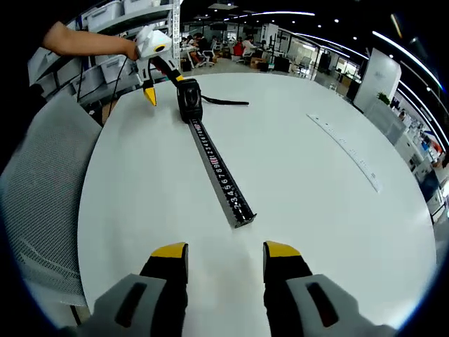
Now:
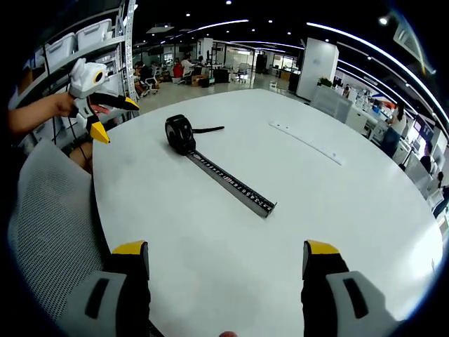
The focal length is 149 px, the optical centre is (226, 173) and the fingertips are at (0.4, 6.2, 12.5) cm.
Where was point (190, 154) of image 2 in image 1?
[192, 123]
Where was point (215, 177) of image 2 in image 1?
[202, 154]
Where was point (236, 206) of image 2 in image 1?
[211, 200]
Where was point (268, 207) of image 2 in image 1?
[245, 215]
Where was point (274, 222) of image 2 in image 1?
[245, 239]
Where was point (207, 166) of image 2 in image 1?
[200, 139]
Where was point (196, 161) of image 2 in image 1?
[194, 132]
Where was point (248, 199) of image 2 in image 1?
[224, 194]
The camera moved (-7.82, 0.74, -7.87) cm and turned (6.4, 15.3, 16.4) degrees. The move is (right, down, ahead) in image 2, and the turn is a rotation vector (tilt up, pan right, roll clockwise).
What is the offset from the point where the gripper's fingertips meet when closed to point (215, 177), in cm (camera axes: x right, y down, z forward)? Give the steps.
Match in image 1: (202, 154)
Lens distortion: small
Corrected for the turn = (202, 154) rotated by (-6.4, -15.3, -16.4) degrees = (157, 184)
Shift in x = 157 − 215 = -58 px
Pixels from centre = 157 − 226 = -69 px
Depth = (focal length × move right − pixels from centre × move ahead) / shift = (149 × (-7.82) − (-69) × (-7.87)) / (-58) = (-1165.18 − 543.03) / (-58) = -1708.21 / (-58) = 29.5 cm
Right of the camera = (x − centre x) × depth / focal length = (215 − 226) × 29.5 / 149 = -2.2 cm
Down from the camera = (y − centre y) × depth / focal length = (177 − 173) × 29.5 / 149 = 0.8 cm
Offset = (right, down, depth) − fingertips = (-2.2, 0.8, 29.5) − (0.4, 6.2, 12.5) = (-2.6, -5.4, 17.0) cm
Between the fingers? no
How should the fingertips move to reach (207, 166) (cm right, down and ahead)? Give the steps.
Match in image 1: (200, 139)
Lens distortion: small
Corrected for the turn = (200, 139) rotated by (-6.4, -15.3, -16.4) degrees = (150, 169)
Shift in x = 150 − 207 = -57 px
Pixels from centre = 150 − 226 = -76 px
Depth = (focal length × move right − pixels from centre × move ahead) / shift = (149 × (-7.82) − (-76) × (-7.87)) / (-57) = (-1165.18 − 598.12) / (-57) = -1763.3 / (-57) = 30.9 cm
Right of the camera = (x − centre x) × depth / focal length = (207 − 226) × 30.9 / 149 = -3.9 cm
Down from the camera = (y − centre y) × depth / focal length = (166 − 173) × 30.9 / 149 = -1.5 cm
Offset = (right, down, depth) − fingertips = (-3.9, -1.5, 30.9) − (0.4, 6.2, 12.5) = (-4.3, -7.7, 18.4) cm
Between the fingers? no
